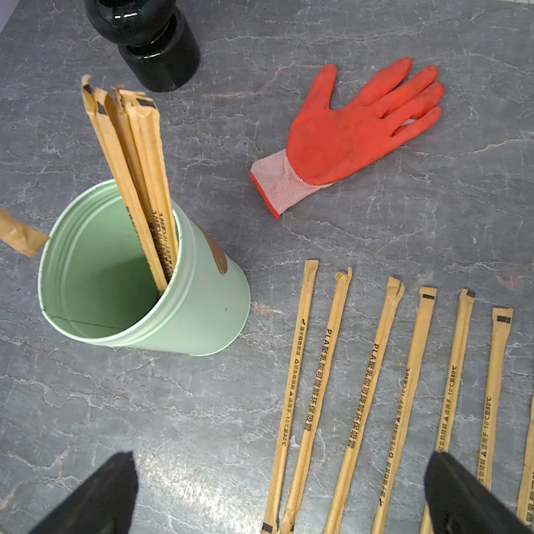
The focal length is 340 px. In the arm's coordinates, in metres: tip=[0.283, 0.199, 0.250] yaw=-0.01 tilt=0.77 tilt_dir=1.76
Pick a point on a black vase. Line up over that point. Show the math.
Black vase: pixel (135, 17)
Where the gripper would land: (325, 417)
Error right in the image ~ -0.179 m
Error up in the image ~ 0.368 m
Image right, in the arm's axes = (cos(yaw), sin(yaw)) = (cos(-0.01), sin(-0.01)) = (1.000, -0.010)
Image up, in the arm's axes = (-sin(yaw), cos(yaw)) = (0.010, 1.000)
Move = error right * image right + error up * image up = -0.179 * (1.000, -0.010) + 0.368 * (0.010, 1.000) = (-0.175, 0.370) m
Target = tip + move = (0.283, 0.199) + (-0.175, 0.370) = (0.108, 0.569) m
Length of the move = sqrt((-0.175)**2 + 0.370**2) = 0.409 m
Lined up before the move (within 0.02 m)? 0.409 >= 0.02, so no
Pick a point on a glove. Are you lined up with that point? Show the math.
Glove: pixel (340, 141)
Where the gripper would land: (325, 417)
Error right in the image ~ 0.025 m
Error up in the image ~ 0.264 m
Image right, in the arm's axes = (cos(yaw), sin(yaw)) = (cos(-0.01), sin(-0.01)) = (1.000, -0.010)
Image up, in the arm's axes = (-sin(yaw), cos(yaw)) = (0.010, 1.000)
Move = error right * image right + error up * image up = 0.025 * (1.000, -0.010) + 0.264 * (0.010, 1.000) = (0.028, 0.264) m
Target = tip + move = (0.283, 0.199) + (0.028, 0.264) = (0.311, 0.463) m
Length of the move = sqrt(0.028**2 + 0.264**2) = 0.265 m
Lined up (within 0.02 m)? 0.265 >= 0.02, so no
